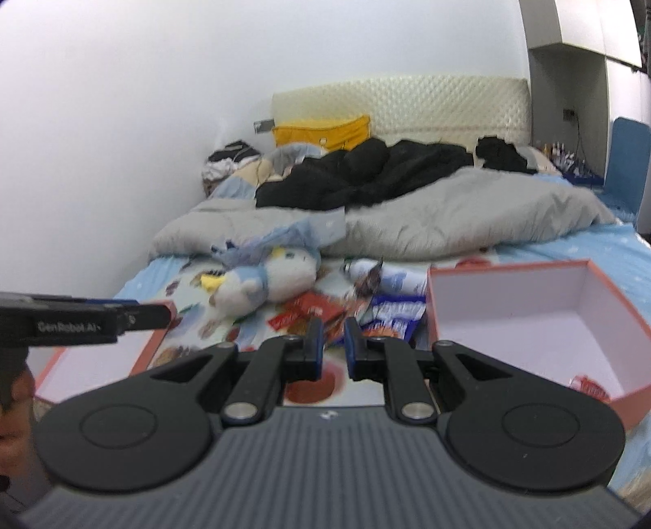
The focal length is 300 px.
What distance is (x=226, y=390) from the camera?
74mm

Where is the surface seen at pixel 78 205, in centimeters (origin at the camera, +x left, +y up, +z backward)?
(108.8, 19.8, -95.3)

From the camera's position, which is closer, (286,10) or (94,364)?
(94,364)

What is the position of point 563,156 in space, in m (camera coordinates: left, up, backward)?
(-1.649, 0.677, -1.588)

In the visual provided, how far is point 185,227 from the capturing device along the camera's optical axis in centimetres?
91.4

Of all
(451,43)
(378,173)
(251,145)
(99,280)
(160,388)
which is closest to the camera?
(160,388)

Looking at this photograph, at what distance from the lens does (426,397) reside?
0.060 meters

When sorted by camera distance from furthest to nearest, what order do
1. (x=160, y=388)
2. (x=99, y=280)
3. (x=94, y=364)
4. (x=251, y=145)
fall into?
(x=251, y=145)
(x=99, y=280)
(x=94, y=364)
(x=160, y=388)

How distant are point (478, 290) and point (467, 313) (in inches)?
2.06

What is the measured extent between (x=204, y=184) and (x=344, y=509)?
2143mm

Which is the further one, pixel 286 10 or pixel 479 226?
pixel 286 10

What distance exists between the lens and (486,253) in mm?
687

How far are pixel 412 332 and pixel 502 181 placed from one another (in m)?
0.669

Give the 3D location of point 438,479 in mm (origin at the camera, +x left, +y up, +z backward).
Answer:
(-18, -37, -36)

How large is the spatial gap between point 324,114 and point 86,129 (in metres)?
1.464

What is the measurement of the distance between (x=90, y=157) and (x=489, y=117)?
90.00 inches

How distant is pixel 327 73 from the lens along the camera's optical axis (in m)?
1.843

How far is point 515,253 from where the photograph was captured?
66.4cm

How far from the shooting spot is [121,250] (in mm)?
1219

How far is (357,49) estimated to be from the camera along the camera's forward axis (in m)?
1.718

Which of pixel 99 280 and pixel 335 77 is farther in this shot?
pixel 335 77

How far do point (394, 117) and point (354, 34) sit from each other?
671 millimetres

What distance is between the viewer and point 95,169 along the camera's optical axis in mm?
1028
